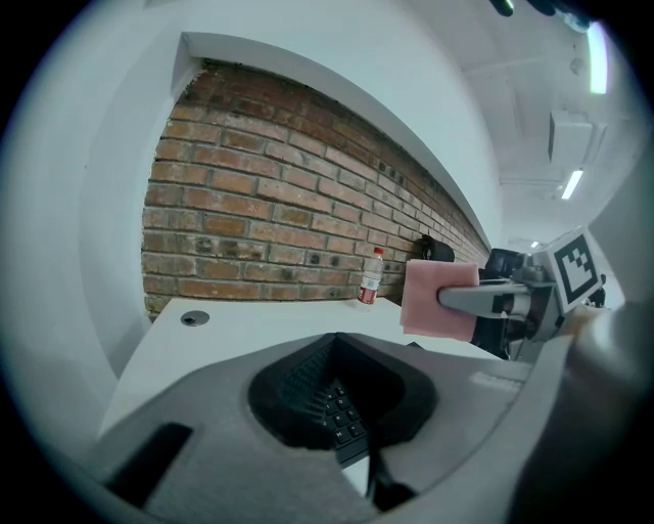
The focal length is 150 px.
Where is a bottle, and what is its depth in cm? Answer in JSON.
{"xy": [373, 266], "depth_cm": 49.9}
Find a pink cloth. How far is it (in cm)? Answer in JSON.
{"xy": [423, 315], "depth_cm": 17.8}
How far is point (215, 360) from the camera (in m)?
0.195
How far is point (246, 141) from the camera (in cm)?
32.4
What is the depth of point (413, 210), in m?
0.717
